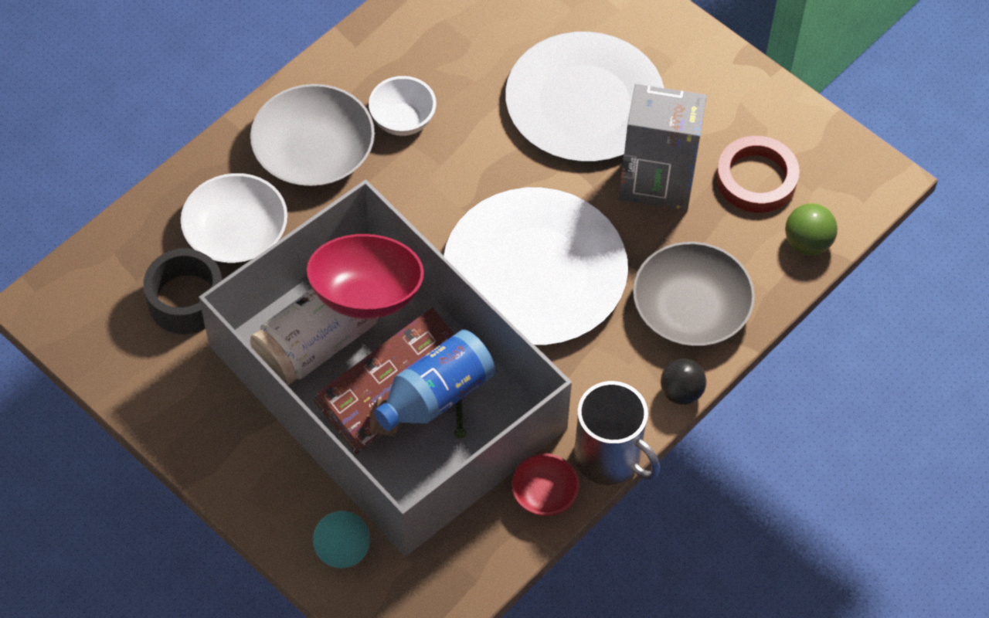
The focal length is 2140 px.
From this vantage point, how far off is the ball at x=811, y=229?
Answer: about 2.70 m
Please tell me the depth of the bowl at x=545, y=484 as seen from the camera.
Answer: about 2.58 m
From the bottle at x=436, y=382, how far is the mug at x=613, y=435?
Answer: about 0.25 m
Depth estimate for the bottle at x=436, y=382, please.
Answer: about 2.51 m
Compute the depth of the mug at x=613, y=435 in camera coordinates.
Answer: about 2.61 m
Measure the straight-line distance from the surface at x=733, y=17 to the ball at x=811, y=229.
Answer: about 1.20 m
